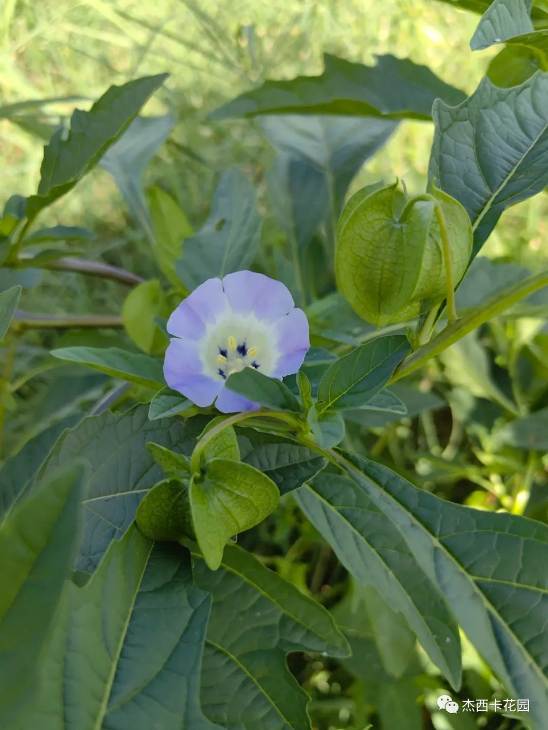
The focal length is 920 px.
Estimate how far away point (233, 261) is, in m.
0.248
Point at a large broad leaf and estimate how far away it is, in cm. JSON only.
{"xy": [349, 93], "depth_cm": 27.6}
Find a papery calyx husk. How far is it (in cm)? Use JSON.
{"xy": [398, 252], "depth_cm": 18.6}
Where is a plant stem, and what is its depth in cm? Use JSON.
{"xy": [93, 270], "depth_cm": 29.5}
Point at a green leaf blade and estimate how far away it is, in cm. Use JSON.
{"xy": [116, 364], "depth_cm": 20.5}
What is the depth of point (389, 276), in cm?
18.9
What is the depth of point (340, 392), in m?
0.194
